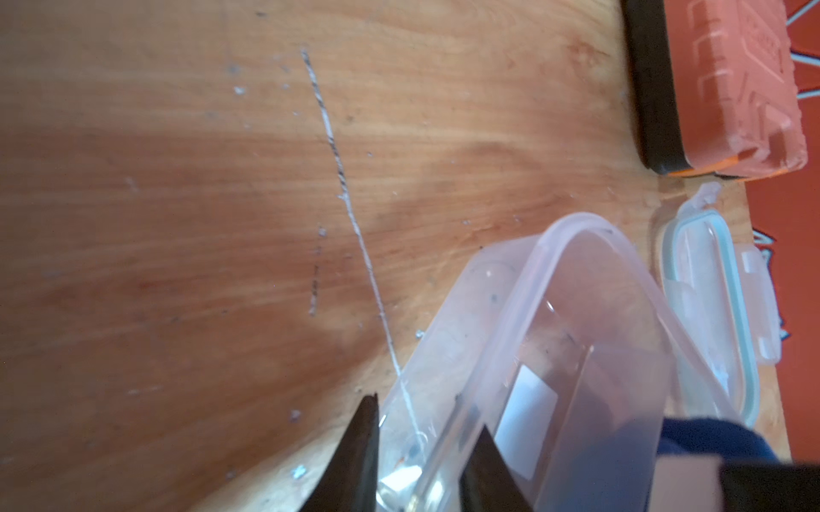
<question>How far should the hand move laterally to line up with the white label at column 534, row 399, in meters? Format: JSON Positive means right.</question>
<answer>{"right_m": 0.066}</answer>
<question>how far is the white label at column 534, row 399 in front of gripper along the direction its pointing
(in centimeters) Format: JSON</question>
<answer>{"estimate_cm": 4.4}</answer>
